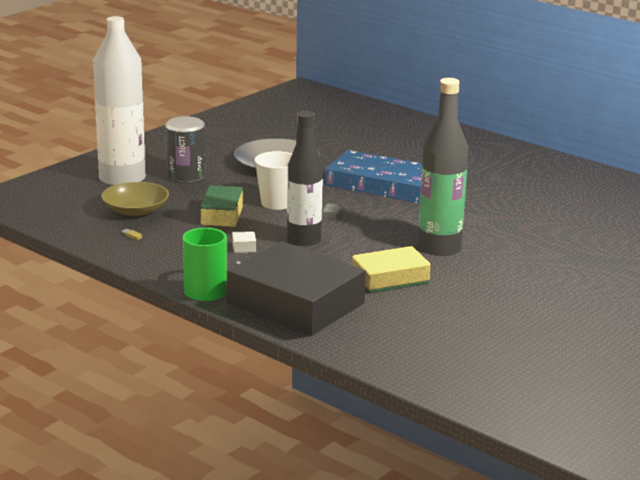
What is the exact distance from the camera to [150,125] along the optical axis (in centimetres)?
533.9

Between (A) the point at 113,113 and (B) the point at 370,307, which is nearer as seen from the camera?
(B) the point at 370,307

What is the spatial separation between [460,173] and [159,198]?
0.57m

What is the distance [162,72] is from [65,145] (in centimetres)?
91.6

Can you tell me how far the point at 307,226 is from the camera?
2.38 metres

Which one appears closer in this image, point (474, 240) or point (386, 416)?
point (474, 240)

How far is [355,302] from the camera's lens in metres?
2.19

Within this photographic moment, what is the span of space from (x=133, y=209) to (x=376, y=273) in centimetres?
49.3

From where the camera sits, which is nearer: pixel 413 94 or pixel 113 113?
pixel 113 113

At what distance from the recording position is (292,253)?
87.97 inches

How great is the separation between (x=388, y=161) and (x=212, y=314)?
2.114ft

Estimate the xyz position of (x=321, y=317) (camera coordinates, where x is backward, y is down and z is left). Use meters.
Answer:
(-2.118, 0.118, -0.002)

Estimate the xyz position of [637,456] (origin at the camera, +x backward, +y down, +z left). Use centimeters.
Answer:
(-183.2, 28.6, -41.9)

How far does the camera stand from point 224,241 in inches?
86.19

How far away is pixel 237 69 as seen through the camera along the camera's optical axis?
5984 mm

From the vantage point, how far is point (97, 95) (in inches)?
101.25

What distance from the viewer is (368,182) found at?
260.5 cm
